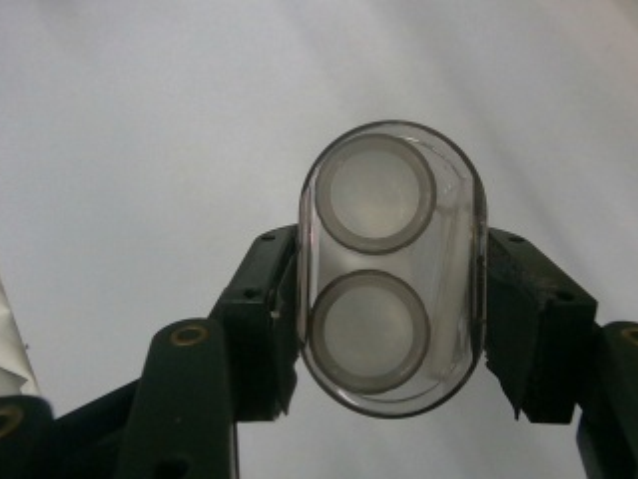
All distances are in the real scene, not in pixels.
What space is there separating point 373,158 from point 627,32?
0.240 metres

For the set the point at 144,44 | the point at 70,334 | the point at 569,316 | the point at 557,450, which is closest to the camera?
the point at 569,316

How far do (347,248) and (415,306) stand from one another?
1.6 centimetres

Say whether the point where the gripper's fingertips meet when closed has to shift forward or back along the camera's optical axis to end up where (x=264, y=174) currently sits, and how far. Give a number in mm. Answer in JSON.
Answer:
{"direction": "forward", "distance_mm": 122}

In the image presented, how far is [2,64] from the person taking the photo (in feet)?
0.872

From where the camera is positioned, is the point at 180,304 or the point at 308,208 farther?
the point at 180,304

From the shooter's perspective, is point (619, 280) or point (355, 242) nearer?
point (355, 242)

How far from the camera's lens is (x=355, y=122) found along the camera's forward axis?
23.5 cm

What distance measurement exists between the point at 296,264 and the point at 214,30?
215 millimetres

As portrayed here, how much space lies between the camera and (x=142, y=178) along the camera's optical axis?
241 millimetres

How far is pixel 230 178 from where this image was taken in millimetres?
236

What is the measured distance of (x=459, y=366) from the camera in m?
0.083

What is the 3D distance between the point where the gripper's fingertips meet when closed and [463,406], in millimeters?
125

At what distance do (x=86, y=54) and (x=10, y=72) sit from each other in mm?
46

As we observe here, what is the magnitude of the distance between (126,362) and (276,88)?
16.4cm

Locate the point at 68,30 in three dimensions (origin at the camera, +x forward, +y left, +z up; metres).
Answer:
(0.266, 0.149, 0.125)

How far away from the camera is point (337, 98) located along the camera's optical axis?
239 mm

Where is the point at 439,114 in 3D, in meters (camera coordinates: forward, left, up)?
(0.230, -0.065, 0.067)

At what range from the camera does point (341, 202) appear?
0.080 meters

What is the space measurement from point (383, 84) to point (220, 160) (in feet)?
0.324

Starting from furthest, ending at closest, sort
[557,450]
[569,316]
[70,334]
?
[70,334], [557,450], [569,316]

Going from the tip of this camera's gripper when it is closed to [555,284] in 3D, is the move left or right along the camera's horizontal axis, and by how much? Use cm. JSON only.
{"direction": "right", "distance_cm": 2.5}

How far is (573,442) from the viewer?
7.51 inches

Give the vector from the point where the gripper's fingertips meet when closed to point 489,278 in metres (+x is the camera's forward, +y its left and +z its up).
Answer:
(-0.024, -0.020, -0.002)

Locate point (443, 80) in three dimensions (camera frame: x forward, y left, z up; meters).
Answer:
(0.234, -0.069, 0.087)

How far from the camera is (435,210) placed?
7.9 centimetres

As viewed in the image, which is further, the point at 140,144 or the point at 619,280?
the point at 140,144
